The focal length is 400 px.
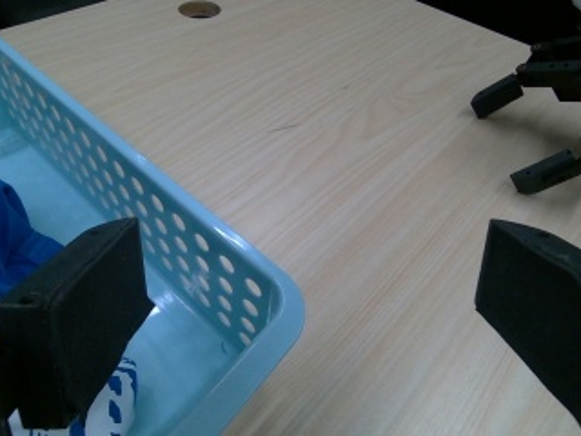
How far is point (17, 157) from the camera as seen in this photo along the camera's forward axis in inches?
10.96

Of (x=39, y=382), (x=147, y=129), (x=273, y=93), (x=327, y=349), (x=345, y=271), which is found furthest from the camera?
(x=273, y=93)

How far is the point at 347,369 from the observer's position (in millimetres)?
208

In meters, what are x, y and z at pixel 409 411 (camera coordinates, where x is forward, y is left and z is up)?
(0.198, -0.059, -0.097)

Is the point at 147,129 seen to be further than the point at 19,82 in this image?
Yes

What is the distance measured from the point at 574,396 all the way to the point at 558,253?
25 millimetres

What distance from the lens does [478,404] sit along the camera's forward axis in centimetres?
20.4

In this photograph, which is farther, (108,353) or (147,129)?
(147,129)

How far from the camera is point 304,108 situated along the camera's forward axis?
0.354 m

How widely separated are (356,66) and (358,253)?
0.240 meters

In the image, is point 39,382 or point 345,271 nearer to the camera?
point 39,382

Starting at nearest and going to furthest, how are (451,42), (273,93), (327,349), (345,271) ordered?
(327,349), (345,271), (273,93), (451,42)

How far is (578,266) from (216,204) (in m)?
0.226

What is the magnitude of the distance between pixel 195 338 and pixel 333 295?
0.083 meters

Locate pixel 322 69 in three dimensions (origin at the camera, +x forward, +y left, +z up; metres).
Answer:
(0.400, -0.032, 0.150)

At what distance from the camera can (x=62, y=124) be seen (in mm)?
211

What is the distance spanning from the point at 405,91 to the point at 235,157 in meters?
0.193

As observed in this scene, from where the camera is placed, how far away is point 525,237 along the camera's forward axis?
8.3 cm

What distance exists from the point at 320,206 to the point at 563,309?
212 mm

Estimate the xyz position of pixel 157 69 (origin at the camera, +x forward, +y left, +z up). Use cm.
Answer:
(37.1, 12.7, 14.1)

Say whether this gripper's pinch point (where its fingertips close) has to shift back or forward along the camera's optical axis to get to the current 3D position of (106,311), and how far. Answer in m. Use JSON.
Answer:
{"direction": "back", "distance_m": 0.039}

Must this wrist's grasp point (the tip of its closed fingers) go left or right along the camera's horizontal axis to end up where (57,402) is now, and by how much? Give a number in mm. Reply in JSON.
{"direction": "left", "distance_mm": 44}

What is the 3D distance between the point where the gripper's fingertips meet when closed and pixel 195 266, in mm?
88

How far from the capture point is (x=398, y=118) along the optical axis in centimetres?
36.0

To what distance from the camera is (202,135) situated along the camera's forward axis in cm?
31.7

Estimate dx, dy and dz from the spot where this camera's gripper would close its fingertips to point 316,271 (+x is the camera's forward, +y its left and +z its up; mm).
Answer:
(132, -10, -26)

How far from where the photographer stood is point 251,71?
385 millimetres
